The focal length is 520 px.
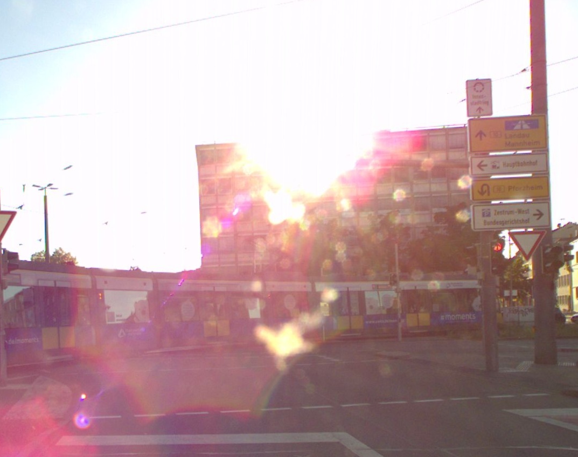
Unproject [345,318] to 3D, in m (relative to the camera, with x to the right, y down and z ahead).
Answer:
(2.70, 4.51, 27.57)

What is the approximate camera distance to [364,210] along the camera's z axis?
58.1 metres

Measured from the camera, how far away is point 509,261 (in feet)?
169

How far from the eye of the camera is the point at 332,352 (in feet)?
64.4

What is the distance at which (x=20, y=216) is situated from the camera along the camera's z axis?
11315mm

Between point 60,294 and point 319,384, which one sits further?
point 60,294

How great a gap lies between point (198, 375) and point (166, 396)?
3.50 m

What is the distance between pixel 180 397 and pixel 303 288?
58.0ft

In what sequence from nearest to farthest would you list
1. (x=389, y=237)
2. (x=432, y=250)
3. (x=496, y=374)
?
(x=496, y=374)
(x=389, y=237)
(x=432, y=250)

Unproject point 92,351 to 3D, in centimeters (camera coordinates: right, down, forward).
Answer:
(-659, 400, 1651)

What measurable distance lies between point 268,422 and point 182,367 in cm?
804

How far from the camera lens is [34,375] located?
41.3ft

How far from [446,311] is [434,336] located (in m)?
2.00

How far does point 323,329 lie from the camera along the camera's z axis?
87.6 feet

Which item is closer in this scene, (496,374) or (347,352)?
(496,374)

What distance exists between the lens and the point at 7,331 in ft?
42.4

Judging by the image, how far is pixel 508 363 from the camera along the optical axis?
15.8 meters

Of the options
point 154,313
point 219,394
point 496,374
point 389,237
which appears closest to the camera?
point 219,394

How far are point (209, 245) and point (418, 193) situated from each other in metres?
21.7

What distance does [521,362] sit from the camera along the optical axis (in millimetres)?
16331

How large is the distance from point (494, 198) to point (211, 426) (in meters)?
10.3

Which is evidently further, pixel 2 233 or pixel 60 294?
pixel 60 294

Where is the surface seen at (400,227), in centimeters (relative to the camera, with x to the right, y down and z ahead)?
(974, 12, 5286)
